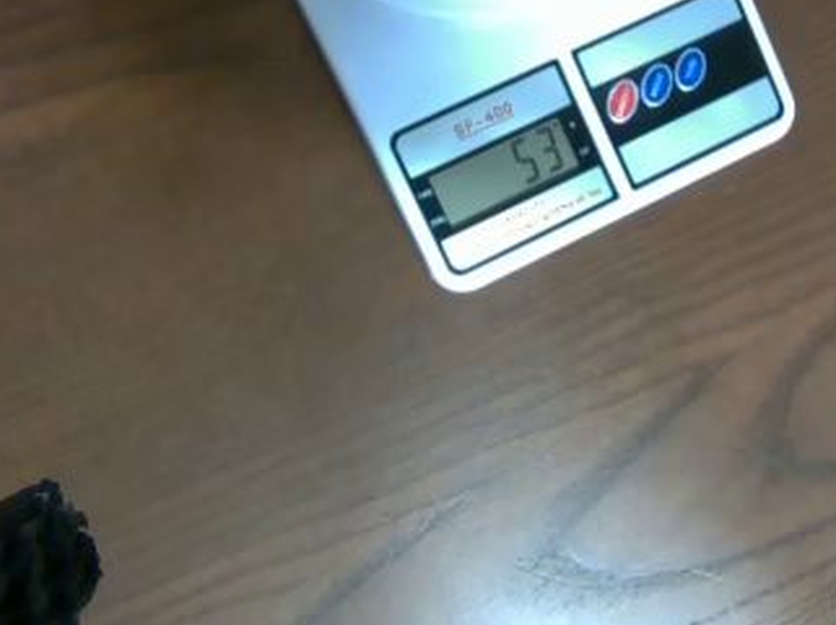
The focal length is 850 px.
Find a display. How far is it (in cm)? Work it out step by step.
Position in the image: (520, 162)
Opposite edges: (441, 201), (568, 142)
Size in the image = sqrt((568 - 441)^2 + (201 - 142)^2) = 140 px
Physical size: about 5.1 cm
Distance from the camera = focal length * physical size / size in the image = 850 * 5.1 / 140 = 31.0 cm
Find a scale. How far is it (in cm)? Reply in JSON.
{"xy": [543, 42], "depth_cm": 30.2}
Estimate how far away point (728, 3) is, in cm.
31.3
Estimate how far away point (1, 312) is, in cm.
29.7
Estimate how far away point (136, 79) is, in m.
0.31
